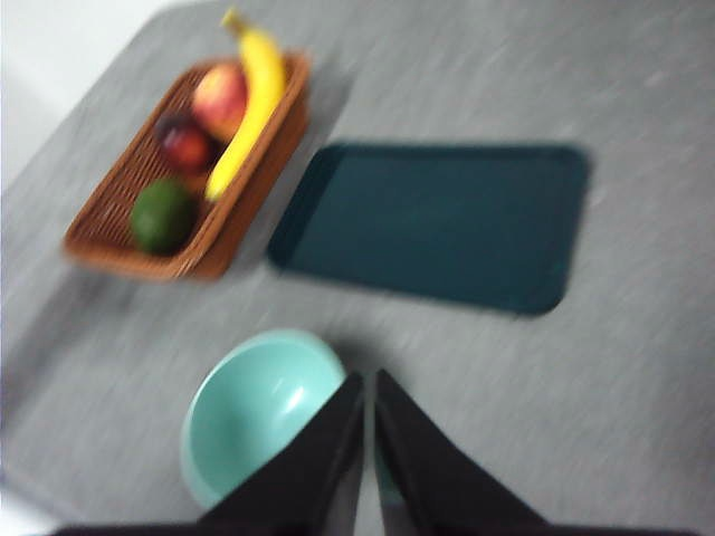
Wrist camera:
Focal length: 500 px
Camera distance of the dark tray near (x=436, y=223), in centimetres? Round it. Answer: 43 cm
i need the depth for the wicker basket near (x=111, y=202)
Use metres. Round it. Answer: 0.54 m
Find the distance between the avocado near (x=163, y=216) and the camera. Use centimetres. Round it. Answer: 49 cm
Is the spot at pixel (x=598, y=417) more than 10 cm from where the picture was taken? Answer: Yes
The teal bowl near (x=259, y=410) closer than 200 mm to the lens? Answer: No
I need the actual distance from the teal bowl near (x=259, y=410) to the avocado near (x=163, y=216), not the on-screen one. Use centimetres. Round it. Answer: 22 cm
